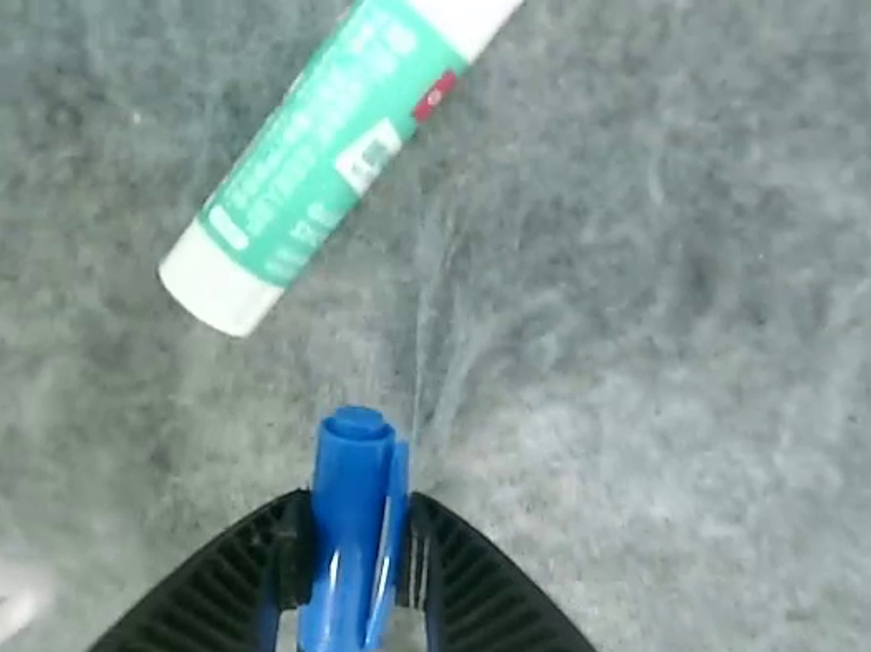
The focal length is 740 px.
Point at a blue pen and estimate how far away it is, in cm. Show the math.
Pixel: (361, 459)
Edge pixels: (312, 599), (391, 607)
Size in pixels = √((391 − 312)² + (607 − 599)²) = 79 px
Physical size ≈ 1.4 cm
Depth = focal length × physical size ÷ size in pixels = 740 × 1.4 ÷ 79 = 13.1 cm
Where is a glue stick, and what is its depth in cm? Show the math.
Pixel: (394, 57)
Edge pixels: (285, 99), (377, 174)
Size in pixels = √((377 − 285)² + (174 − 99)²) = 119 px
Physical size ≈ 1.8 cm
Depth = focal length × physical size ÷ size in pixels = 740 × 1.8 ÷ 119 = 11.2 cm
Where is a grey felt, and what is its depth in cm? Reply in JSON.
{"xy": [623, 293], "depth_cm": 14.2}
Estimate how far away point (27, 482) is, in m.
0.161
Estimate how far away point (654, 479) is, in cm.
15.6
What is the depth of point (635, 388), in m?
0.149
